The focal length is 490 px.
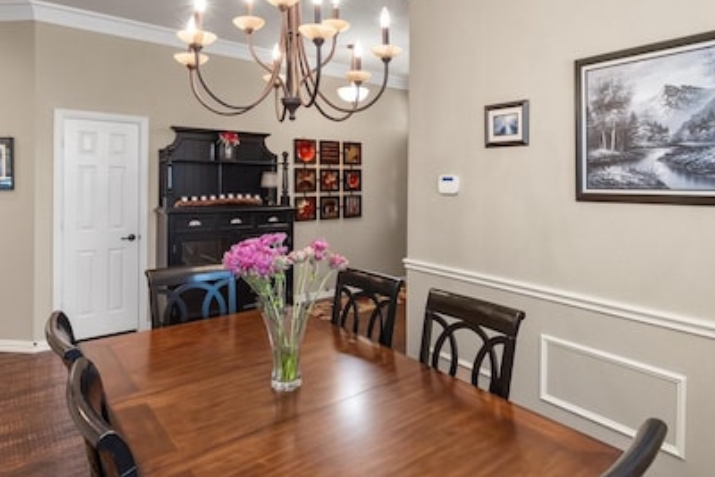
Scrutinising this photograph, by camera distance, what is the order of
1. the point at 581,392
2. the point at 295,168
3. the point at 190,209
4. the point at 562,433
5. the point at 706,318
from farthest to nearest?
the point at 295,168, the point at 190,209, the point at 581,392, the point at 706,318, the point at 562,433

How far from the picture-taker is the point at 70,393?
109 cm

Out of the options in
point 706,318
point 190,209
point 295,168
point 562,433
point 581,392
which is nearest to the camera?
point 562,433

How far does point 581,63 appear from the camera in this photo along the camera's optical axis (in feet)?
7.08

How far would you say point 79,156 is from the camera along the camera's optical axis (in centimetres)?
430

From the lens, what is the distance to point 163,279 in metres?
2.46

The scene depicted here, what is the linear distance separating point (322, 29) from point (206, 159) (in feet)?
12.0

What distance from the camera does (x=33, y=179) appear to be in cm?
413

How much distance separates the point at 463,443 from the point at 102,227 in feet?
13.6

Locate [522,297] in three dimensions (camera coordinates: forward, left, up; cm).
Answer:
(258, -88, -30)

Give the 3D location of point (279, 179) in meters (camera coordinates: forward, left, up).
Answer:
(5.32, 0.83, 0.66)

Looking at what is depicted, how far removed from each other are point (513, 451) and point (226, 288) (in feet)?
6.37

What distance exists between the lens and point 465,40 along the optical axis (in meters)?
2.77

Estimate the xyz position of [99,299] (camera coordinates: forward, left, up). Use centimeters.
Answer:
(455, 227, -51)

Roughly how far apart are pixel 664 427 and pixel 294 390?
108cm

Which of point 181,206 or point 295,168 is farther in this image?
point 295,168

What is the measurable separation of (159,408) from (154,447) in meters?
0.23

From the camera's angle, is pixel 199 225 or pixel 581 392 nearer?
pixel 581 392

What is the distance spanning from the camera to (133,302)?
4716 millimetres

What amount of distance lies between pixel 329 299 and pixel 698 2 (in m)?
4.64

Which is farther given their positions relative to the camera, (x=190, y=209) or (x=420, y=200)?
(x=190, y=209)

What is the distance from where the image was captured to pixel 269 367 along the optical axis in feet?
6.00

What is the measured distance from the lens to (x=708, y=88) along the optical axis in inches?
69.0
